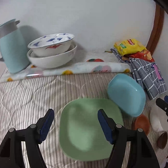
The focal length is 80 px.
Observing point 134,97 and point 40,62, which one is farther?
point 134,97

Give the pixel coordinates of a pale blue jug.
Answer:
(11, 49)

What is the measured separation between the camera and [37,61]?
8.06 inches

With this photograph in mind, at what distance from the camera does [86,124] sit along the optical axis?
16.8 cm

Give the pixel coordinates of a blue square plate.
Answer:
(126, 94)

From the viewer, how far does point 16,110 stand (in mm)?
169

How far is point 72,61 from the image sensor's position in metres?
0.321

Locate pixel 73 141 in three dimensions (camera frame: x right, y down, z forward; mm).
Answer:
(-21, 123, 138)

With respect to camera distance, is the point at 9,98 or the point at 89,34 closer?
the point at 9,98

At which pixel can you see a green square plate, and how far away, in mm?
[87, 129], 161 mm

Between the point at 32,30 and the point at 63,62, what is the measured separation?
0.258m

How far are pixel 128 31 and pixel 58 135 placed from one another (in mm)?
591

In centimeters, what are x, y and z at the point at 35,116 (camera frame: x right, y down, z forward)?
(-12.8, 8.7, 17.2)

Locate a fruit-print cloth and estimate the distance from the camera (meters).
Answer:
[77,68], 0.266 meters

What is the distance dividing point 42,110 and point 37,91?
0.230ft

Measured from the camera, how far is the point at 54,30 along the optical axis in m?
0.296

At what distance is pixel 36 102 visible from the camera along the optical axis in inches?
7.77

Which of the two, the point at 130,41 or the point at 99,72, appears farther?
the point at 130,41

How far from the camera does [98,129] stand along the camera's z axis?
6.47 inches

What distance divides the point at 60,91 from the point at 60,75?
65mm

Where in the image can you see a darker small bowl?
[162, 140]

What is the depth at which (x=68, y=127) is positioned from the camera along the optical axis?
0.515 ft
